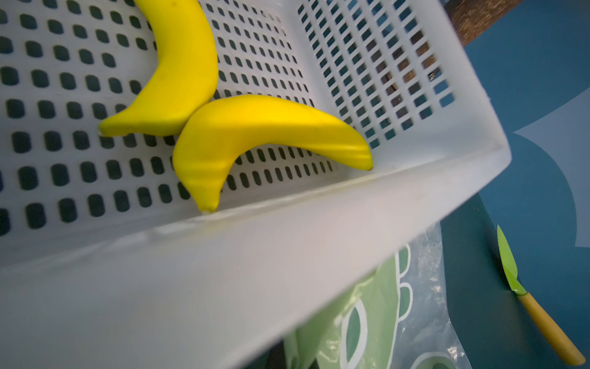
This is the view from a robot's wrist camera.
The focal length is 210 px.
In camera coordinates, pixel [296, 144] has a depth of 0.134 m.
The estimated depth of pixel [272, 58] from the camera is 0.185 m.
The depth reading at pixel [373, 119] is 0.178 m.
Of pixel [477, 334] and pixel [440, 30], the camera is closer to pixel [440, 30].
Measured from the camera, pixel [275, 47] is 0.192 m away.
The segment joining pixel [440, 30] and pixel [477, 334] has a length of 0.298 m.
